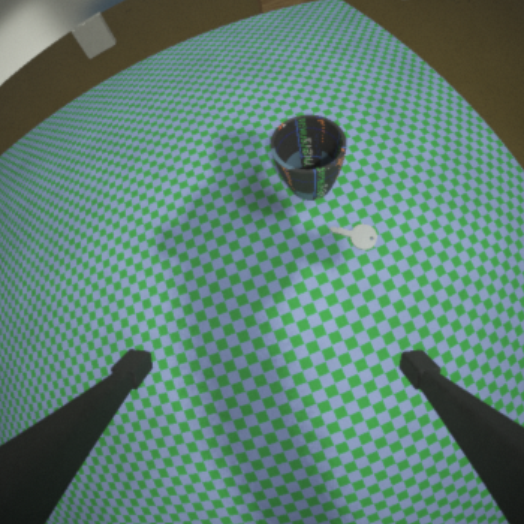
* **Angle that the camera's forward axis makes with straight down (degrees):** 20
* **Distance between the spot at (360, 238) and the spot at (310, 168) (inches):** 3.8
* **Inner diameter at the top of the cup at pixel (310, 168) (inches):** 2.4
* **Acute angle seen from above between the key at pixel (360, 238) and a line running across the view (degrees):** 1
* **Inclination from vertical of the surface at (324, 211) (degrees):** 90
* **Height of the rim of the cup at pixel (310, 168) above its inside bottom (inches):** 2.6
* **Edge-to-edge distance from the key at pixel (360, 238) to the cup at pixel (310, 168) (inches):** 1.3
